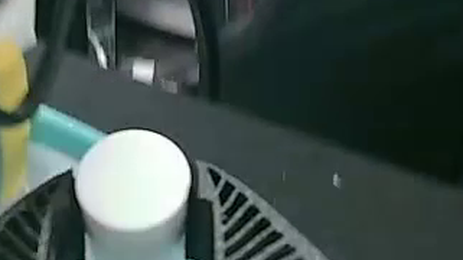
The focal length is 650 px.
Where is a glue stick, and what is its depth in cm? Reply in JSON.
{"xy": [133, 179], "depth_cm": 12.3}
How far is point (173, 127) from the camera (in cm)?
51.5
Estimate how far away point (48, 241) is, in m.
0.105
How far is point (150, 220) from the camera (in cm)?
11.9
